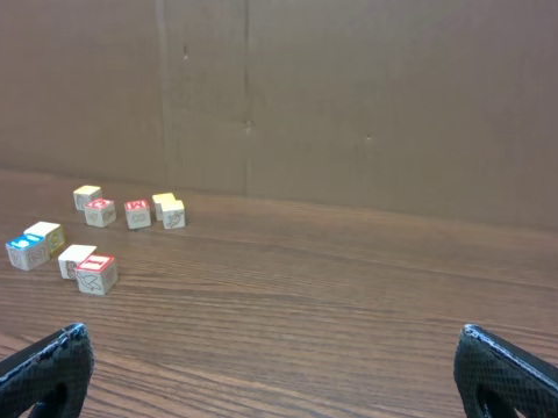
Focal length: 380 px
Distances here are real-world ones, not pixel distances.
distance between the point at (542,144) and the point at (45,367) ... 0.64 m
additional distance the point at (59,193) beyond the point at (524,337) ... 0.27 m
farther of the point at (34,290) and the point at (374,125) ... The point at (374,125)
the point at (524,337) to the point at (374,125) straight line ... 0.34 m
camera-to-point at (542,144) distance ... 0.54 m
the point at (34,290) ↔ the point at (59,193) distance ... 0.29 m
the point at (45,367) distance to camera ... 0.08 m
